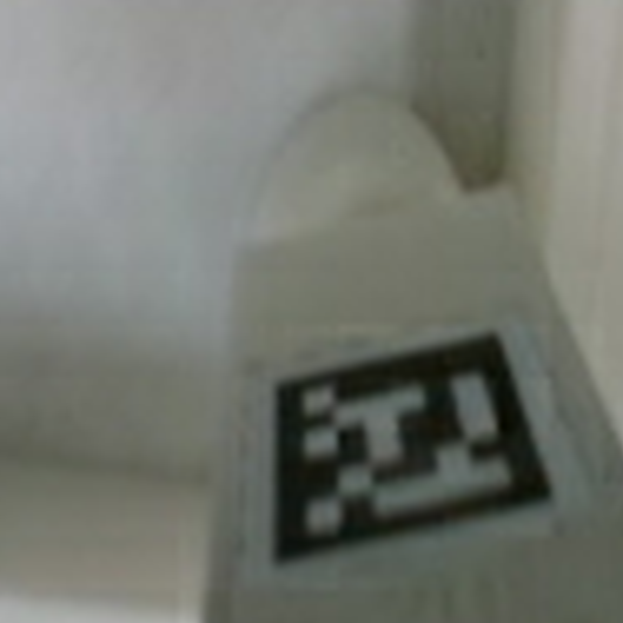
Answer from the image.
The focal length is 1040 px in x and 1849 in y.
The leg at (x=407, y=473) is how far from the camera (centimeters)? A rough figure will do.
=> 8 centimeters
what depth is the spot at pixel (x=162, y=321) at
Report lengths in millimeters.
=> 151 millimeters
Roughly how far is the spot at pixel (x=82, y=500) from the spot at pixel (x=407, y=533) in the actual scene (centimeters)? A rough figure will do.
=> 8 centimeters
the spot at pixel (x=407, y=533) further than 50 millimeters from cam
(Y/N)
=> Y
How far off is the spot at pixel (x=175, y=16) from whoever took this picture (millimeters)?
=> 144 millimeters
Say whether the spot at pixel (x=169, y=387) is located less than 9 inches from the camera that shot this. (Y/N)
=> Y
